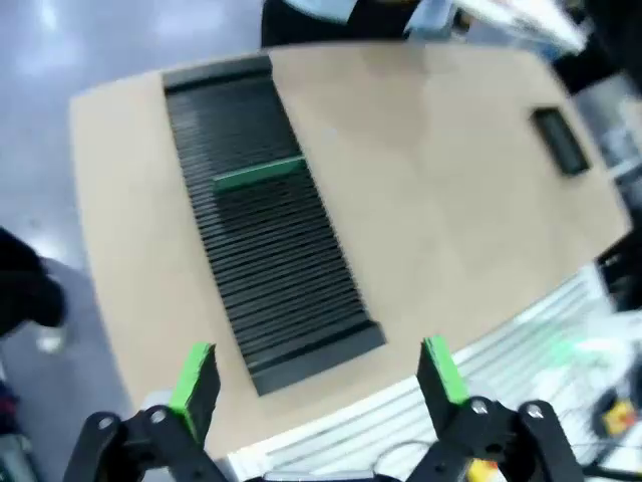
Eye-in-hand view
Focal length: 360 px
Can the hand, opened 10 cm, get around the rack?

No

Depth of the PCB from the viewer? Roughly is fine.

Roughly 47 cm

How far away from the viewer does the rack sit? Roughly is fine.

Roughly 47 cm

